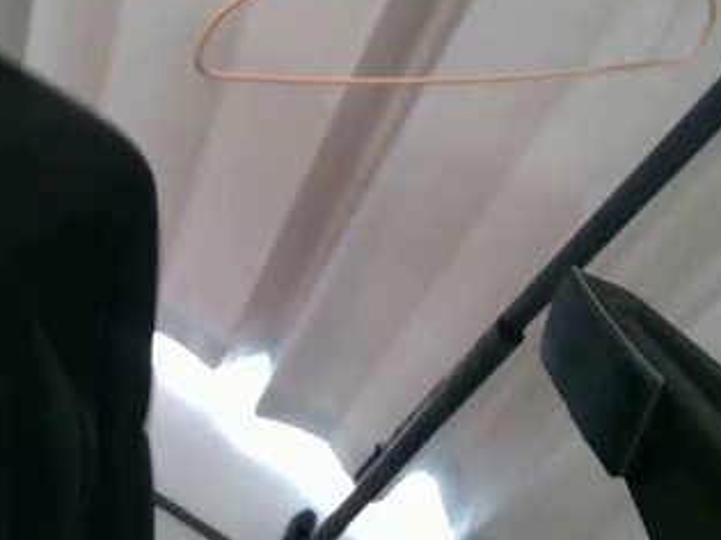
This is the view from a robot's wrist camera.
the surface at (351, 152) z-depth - 102 cm.
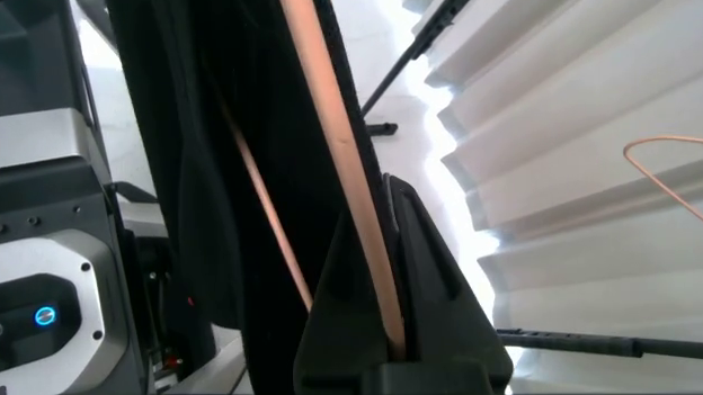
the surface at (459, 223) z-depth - 128 cm.
